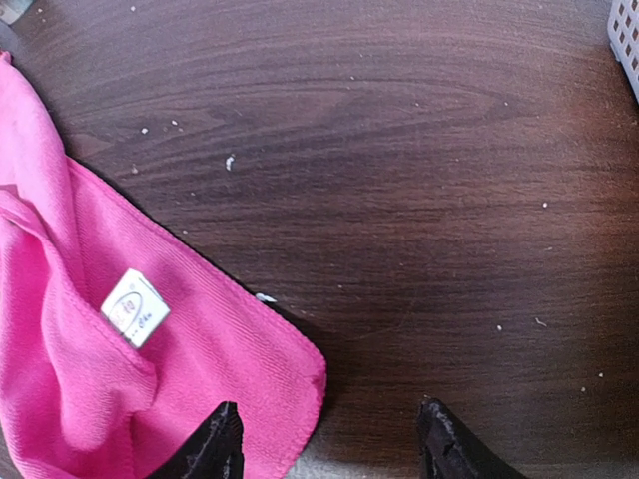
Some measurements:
Operator: Please give distance of pixel <165, 416> from pixel <158, 400>. Report lengths in inches.
Robot: 0.3 inches.
Operator: Which lies at a shorter distance from the camera: pixel <48, 400> or pixel <92, 126>?
Robot: Pixel <48, 400>.
Operator: How far back from the lens is pixel <158, 400> in inches?
Robot: 5.3 inches.
Operator: If you measured straight from pixel <554, 263> to pixel <107, 343> with a ruler, what would you get in inches?
Robot: 7.8 inches.
Operator: Pixel <70, 407> vs pixel <165, 416>, which is nearer the lens?
Robot: Pixel <70, 407>.
Operator: What's the depth of pixel <107, 343> in this frame in inches?
Robot: 4.6 inches.
